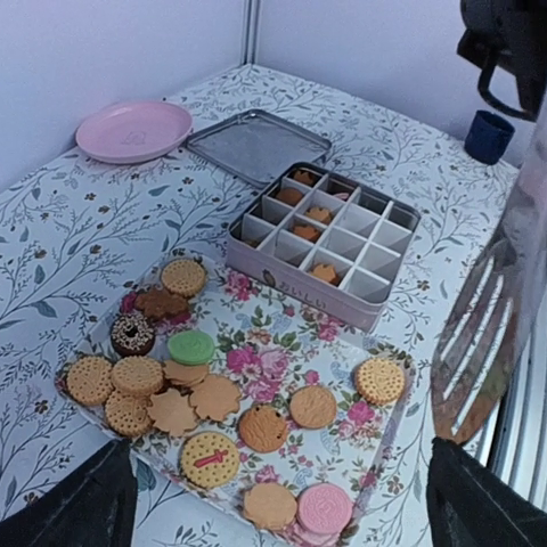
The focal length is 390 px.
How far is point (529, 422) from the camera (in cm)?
33.7
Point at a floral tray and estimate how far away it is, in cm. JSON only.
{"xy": [279, 347], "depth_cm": 37.3}
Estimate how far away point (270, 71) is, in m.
0.87
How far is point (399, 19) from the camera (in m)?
0.69
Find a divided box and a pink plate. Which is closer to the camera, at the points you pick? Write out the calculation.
Divided box: at (364, 239), depth ≈ 41.8 cm
Pink plate: at (128, 131), depth ≈ 60.5 cm
Depths: 41.8 < 60.5
Answer: divided box
